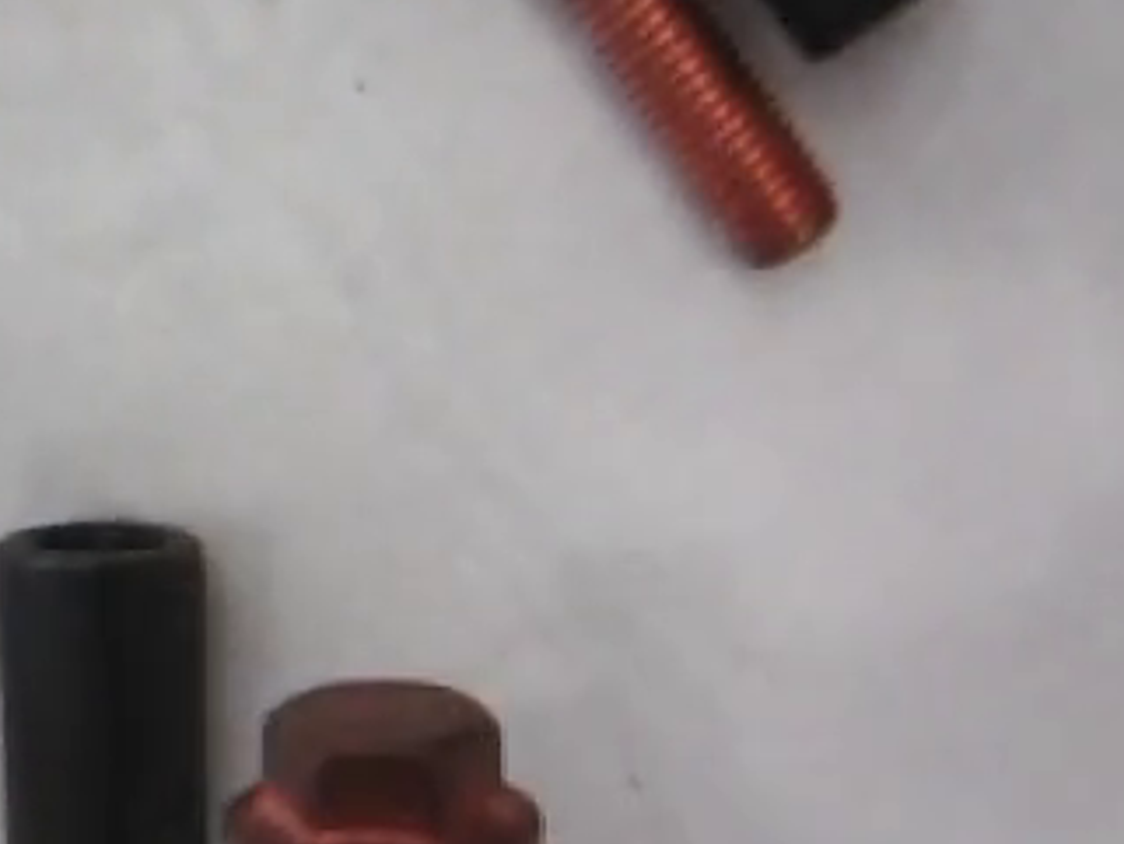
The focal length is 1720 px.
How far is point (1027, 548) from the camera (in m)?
0.15
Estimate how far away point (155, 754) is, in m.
0.14
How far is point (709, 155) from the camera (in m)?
0.13
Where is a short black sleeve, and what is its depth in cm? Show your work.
Pixel: (99, 730)
Edge pixels: (2, 733), (205, 727)
Span in pixels = √((205 - 2)² + (733 - 727)²) = 203 px
Real span ≈ 1.7 cm
Depth = focal length · real span / span in pixels = 1720 · 1.7 / 203 = 14.4 cm
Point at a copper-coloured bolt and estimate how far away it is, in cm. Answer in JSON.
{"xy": [383, 789], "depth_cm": 9.7}
